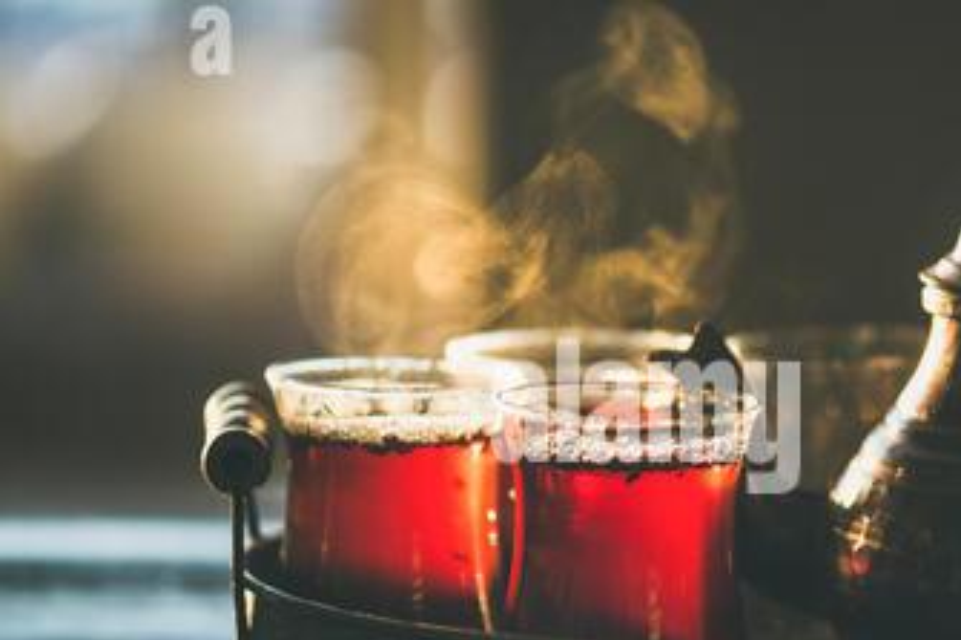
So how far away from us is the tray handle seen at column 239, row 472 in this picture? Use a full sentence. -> From where the picture was taken, the tray handle seen at column 239, row 472 is about 72.0 centimeters away.
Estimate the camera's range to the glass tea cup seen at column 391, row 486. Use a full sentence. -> The estimated depth of the glass tea cup seen at column 391, row 486 from the camera is 72.5 centimeters.
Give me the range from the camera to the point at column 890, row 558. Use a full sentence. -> The camera sees the point at column 890, row 558 at a depth of 68.6 centimeters.
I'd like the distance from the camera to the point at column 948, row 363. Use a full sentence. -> The distance between the lens and the point at column 948, row 363 is 69.6 centimeters.
